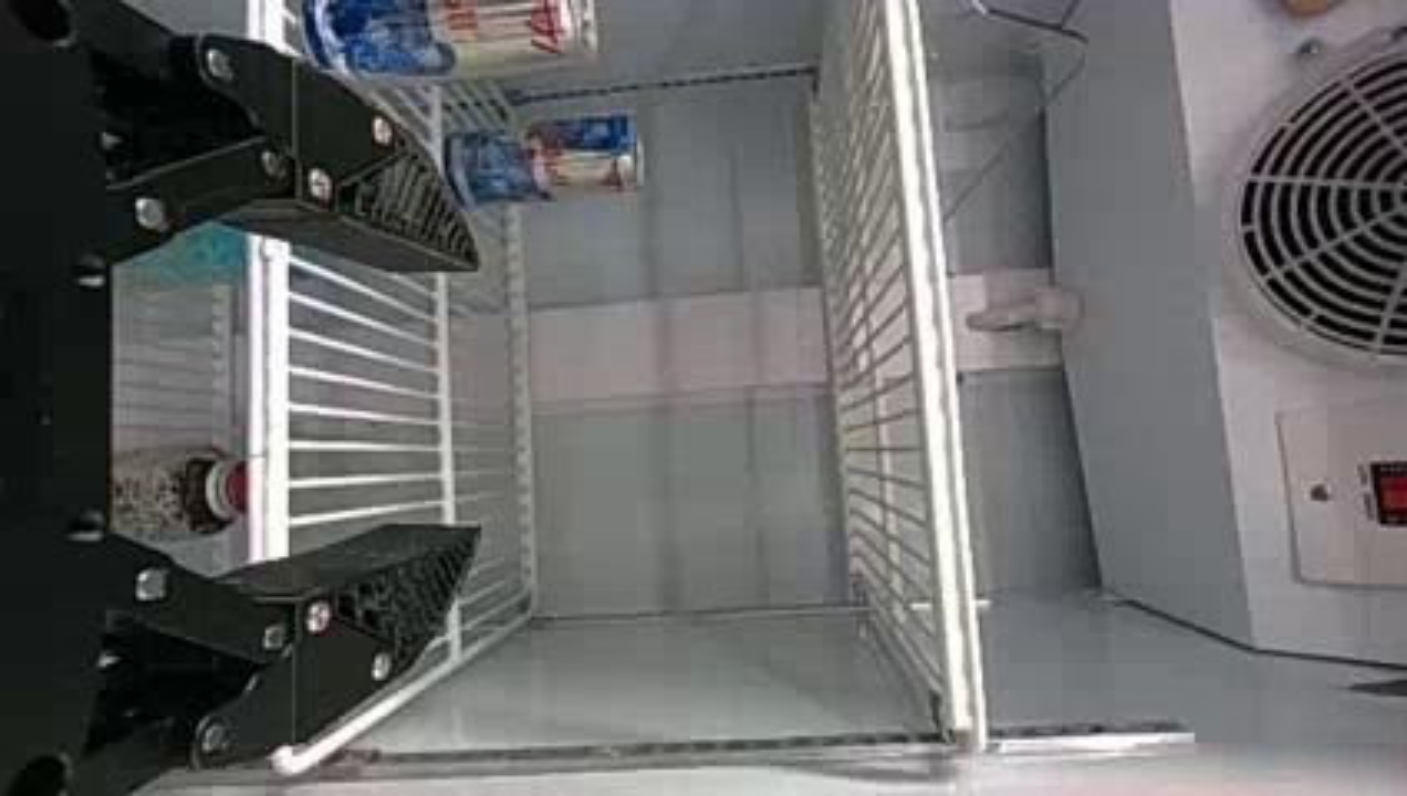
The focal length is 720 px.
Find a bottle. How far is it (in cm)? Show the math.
Position in the image: (177, 485)
Opposite edges: (179, 449), (179, 538)
Apparent span = 538 − 449 = 89 px
Real span ≈ 6.1 cm
Distance from the camera = focal length × real span ÷ apparent span = 720 × 6.1 ÷ 89 = 49.3 cm
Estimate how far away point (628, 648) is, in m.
0.508
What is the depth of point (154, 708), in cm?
9.8
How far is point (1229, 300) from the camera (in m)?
0.412
